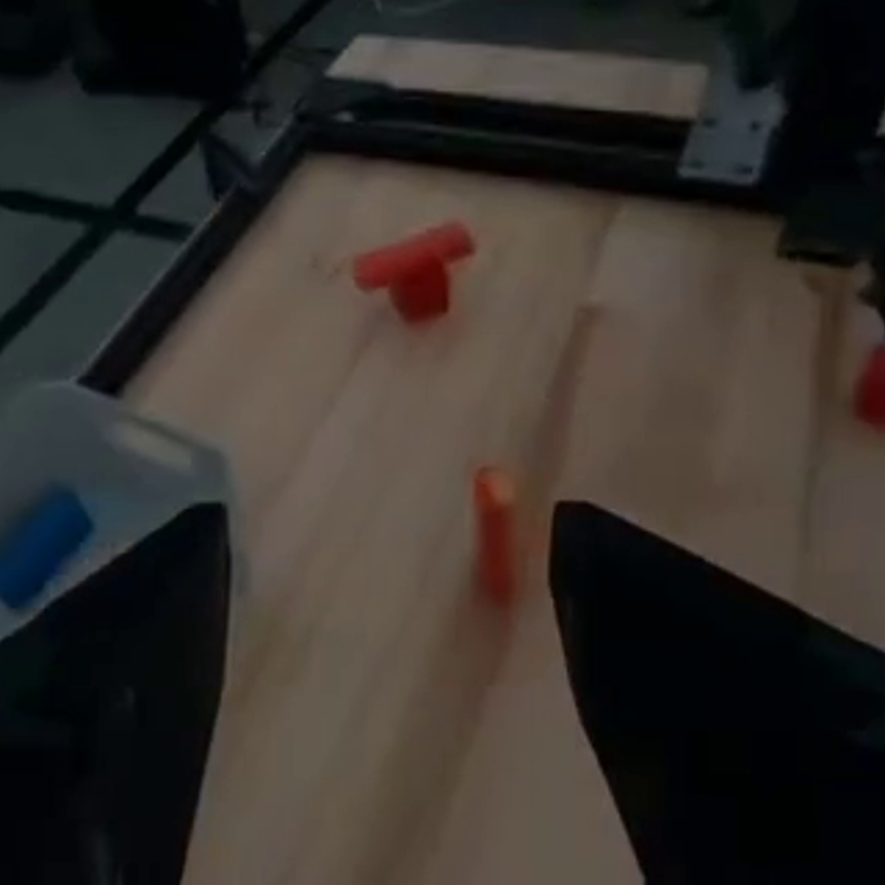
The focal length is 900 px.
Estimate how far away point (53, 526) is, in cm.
47.2
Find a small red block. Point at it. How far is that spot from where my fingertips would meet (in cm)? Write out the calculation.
Where the fingertips would meet: pixel (399, 552), depth ≈ 11.0 cm
Small red block: pixel (872, 399), depth ≈ 47.0 cm
Ahead = object depth - fingertip depth = 47.0 - 11.0 = 36.0 cm
Right of the fingertips ≈ 28.4 cm
Down from the fingertips ≈ -1.7 cm
Straight-line distance = sqrt(ahead^2 + right^2 + down^2) = sqrt(36.0^2 + 28.4^2 + (-1.7)^2) = 45.9 cm
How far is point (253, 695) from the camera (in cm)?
42.1
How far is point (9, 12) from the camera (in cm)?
273.8
